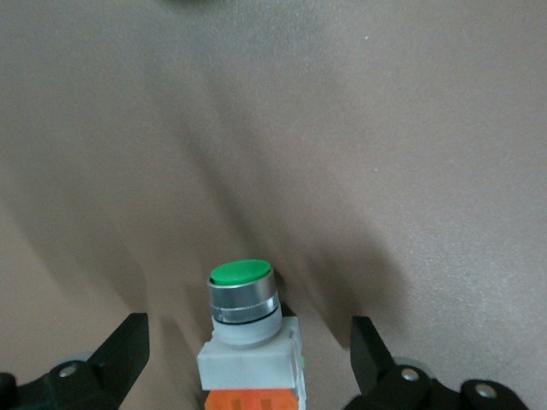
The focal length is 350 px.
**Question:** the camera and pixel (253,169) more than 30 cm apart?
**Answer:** No

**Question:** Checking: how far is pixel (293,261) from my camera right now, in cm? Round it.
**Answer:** 15

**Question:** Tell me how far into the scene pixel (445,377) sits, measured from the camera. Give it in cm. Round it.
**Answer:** 14

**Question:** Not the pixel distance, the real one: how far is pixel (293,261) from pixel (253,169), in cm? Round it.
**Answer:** 4

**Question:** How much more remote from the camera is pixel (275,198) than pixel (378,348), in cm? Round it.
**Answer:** 2

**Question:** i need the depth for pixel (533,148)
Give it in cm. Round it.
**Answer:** 13

